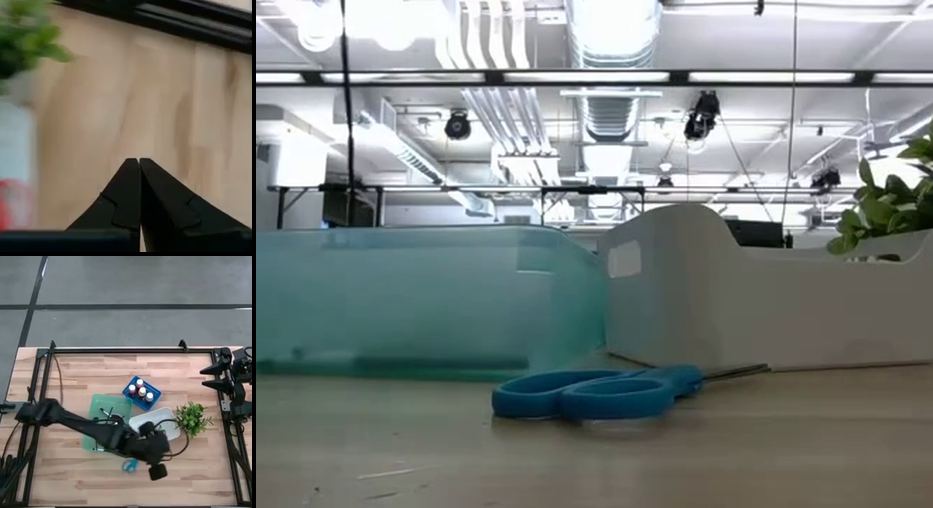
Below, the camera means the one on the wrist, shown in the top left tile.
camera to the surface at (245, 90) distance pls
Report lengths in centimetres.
40.5 cm.

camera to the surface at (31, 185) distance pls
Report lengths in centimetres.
28.2 cm.

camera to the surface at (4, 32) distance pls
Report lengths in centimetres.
20.7 cm.

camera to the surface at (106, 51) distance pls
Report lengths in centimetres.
38.8 cm.

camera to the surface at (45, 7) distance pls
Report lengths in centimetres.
23.7 cm.

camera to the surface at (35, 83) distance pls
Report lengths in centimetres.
34.4 cm.

